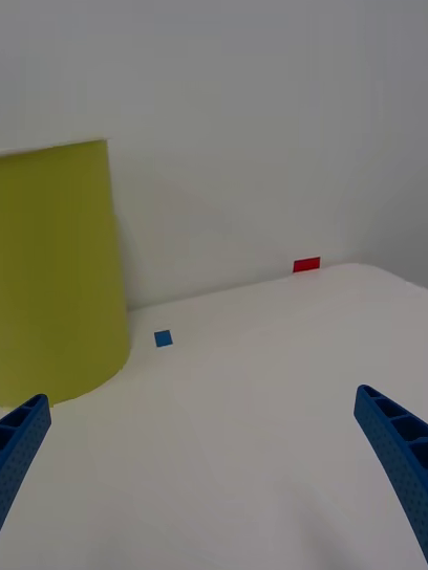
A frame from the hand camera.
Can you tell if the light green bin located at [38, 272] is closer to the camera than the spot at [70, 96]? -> yep
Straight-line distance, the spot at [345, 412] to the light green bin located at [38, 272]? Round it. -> ~28 cm
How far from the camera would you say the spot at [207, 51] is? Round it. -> Around 49 cm.
